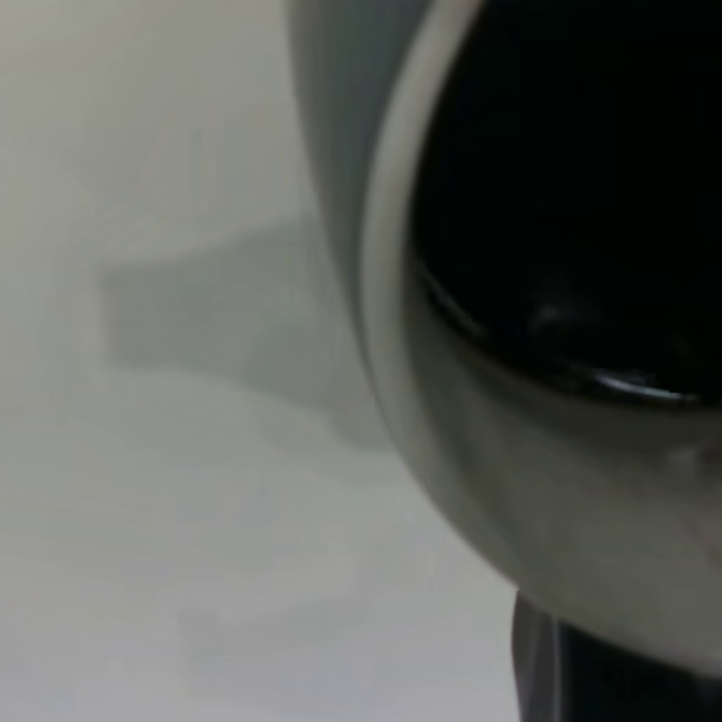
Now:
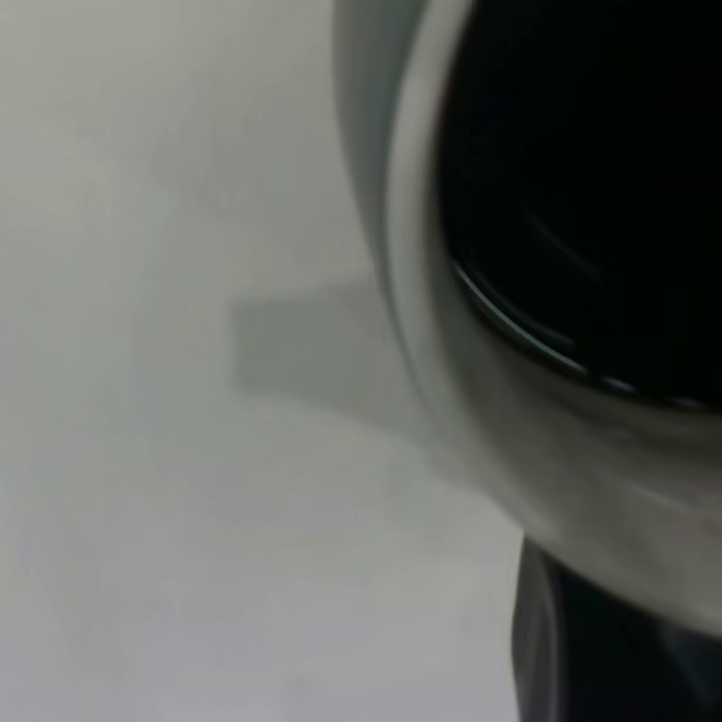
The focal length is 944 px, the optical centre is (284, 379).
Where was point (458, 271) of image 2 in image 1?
moved
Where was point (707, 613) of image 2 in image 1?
on the gripper
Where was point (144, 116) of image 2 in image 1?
out of view
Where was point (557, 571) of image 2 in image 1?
on the gripper
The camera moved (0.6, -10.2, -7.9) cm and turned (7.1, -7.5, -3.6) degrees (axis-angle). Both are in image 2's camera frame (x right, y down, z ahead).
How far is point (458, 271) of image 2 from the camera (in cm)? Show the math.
Same point in image 1: it moved, so can't triangulate
Estimated depth ~ 19.8 cm
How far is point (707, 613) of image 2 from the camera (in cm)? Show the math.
Same point in image 1: it moves with the camera, so can't triangulate
Estimated depth ~ 12.2 cm
